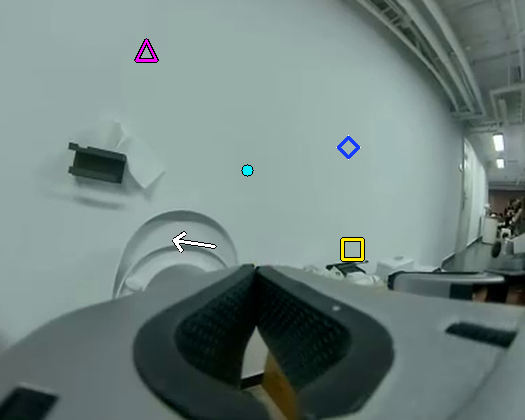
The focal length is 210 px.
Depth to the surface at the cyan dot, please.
0.872 m
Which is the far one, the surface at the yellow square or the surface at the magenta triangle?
the surface at the yellow square
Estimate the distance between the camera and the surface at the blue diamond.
1.183 m
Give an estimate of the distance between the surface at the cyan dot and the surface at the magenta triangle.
0.632 m
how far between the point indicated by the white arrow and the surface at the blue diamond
1.067 m
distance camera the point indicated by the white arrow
0.602 m
